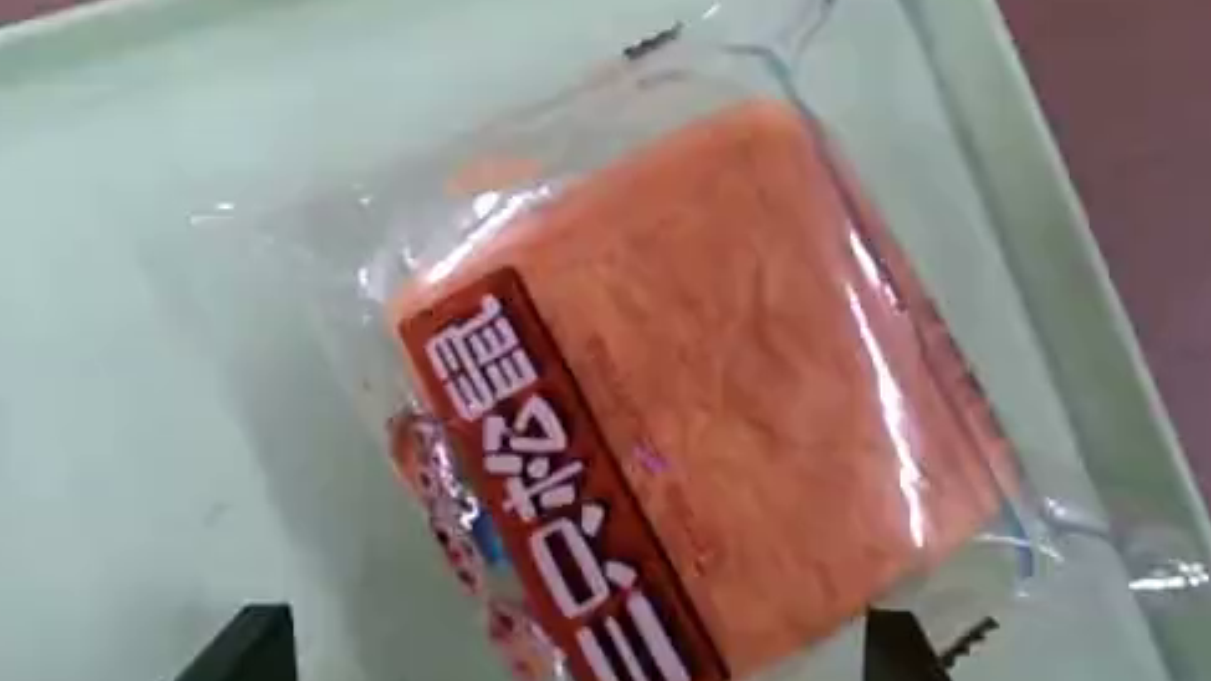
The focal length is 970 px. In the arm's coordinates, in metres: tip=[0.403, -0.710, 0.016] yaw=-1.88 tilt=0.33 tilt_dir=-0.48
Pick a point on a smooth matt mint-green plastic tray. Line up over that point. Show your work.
Smooth matt mint-green plastic tray: at (130, 453)
Going straight down, the gripper lands at: (584, 624)
Error right in the image ≈ -0.082 m
Error up in the image ≈ 0.027 m
Image right, in the arm's axes = (cos(yaw), sin(yaw)) = (cos(-1.88), sin(-1.88)) = (-0.304, -0.953)
Image up, in the arm's axes = (-sin(yaw), cos(yaw)) = (0.953, -0.304)
Move = error right × image right + error up × image up = -0.082 × (-0.304, -0.953) + 0.027 × (0.953, -0.304) = (0.051, 0.070) m
Goal = tip + move = (0.403, -0.710) + (0.051, 0.070) = (0.454, -0.640) m
Length of the move = √(0.051² + 0.070²) = 0.087 m
Lined up to begin with (within 0.02 m)? 0.087 ≥ 0.02, so no
